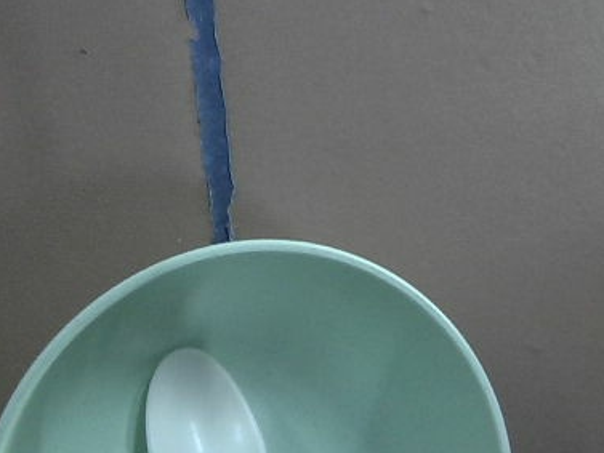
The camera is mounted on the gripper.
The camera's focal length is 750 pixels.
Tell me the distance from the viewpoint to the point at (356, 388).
It's 8.9 in away.
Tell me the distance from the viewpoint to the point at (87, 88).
It's 8.8 in away.
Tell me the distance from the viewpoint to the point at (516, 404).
It's 10.4 in away.
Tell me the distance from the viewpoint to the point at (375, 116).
It's 9.9 in away.
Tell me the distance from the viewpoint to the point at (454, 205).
It's 10.2 in away.
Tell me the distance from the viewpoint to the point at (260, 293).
It's 8.0 in away.
